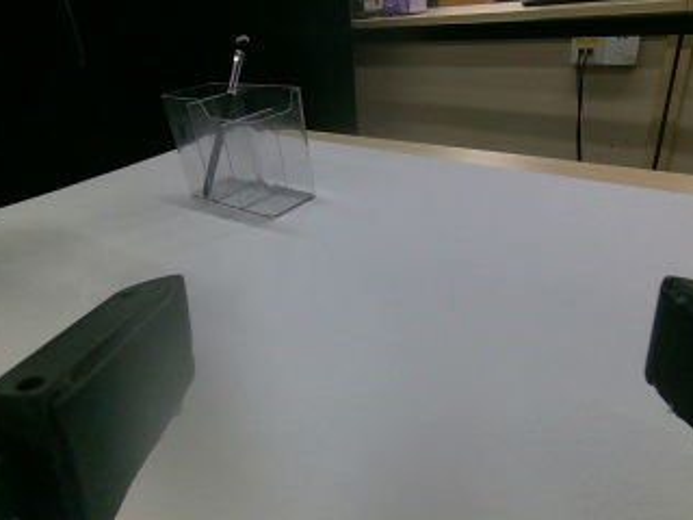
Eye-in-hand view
The point at column 278, row 131 is how far from the point at column 646, row 141?
(A) 272.3 cm
(B) 130.2 cm
B

The point at column 553, row 499 is how far from the point at column 416, row 447?
(A) 7.7 cm
(B) 5.5 cm
B

The point at column 616, row 144 is how far from the point at column 639, row 133?
(A) 4.4 cm
(B) 6.8 cm
B

What's the camera depth reading for the point at column 278, row 131?
(A) 39.6 cm
(B) 60.5 cm
A

